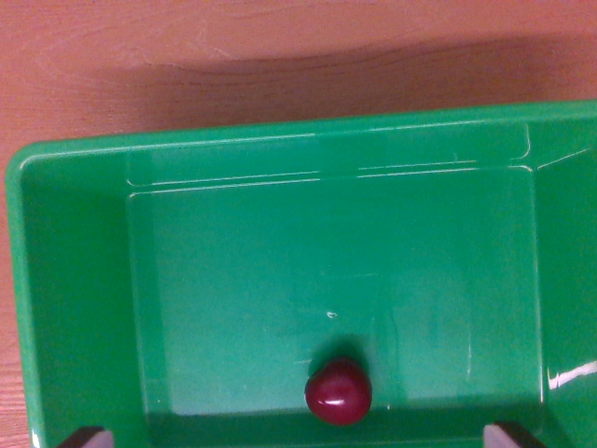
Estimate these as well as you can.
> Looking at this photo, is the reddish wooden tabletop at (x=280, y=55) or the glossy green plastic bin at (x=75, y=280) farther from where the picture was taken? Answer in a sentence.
Of the reddish wooden tabletop at (x=280, y=55) and the glossy green plastic bin at (x=75, y=280), the more remote from the camera is the reddish wooden tabletop.
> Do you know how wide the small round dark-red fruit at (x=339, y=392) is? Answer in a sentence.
The estimated width of the small round dark-red fruit at (x=339, y=392) is 5.4 centimetres.
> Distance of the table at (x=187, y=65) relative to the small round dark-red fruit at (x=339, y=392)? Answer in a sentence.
The real-world distance between the small round dark-red fruit at (x=339, y=392) and the table at (x=187, y=65) is approximately 29.3 centimetres.
